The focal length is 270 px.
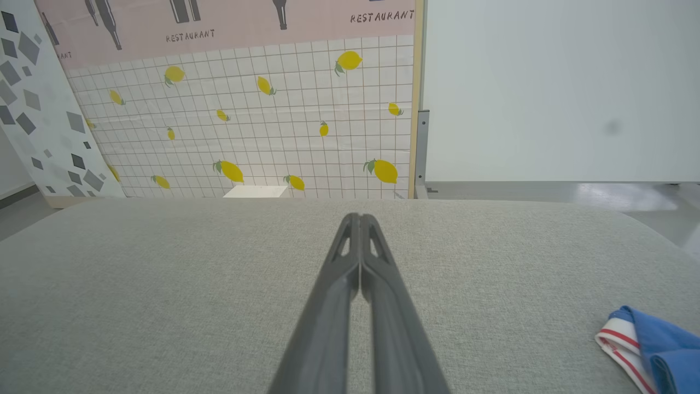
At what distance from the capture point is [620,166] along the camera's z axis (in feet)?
3.328

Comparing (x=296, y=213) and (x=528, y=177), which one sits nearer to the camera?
(x=296, y=213)

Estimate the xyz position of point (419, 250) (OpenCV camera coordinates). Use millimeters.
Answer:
(85, 67, 330)

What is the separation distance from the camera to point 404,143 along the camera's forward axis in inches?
35.85

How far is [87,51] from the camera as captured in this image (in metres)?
0.899

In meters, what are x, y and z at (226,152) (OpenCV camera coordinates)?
(-0.469, -0.162, 1.024)

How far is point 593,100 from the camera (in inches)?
36.22

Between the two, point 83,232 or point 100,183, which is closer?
point 83,232

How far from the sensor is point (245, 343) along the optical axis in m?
0.234

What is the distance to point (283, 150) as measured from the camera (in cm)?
98.8

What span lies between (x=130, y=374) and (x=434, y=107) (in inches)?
41.22

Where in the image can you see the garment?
[655, 345]

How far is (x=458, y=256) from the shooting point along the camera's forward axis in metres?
0.316

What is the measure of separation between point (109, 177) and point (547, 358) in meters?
1.596

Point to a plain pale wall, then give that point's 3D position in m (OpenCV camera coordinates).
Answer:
(547, 87), at (0.687, -0.377, 0.921)

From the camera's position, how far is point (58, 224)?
0.467 m

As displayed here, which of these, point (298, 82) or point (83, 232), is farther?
point (298, 82)

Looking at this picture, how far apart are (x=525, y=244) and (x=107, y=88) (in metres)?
1.359

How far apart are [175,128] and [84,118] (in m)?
0.416
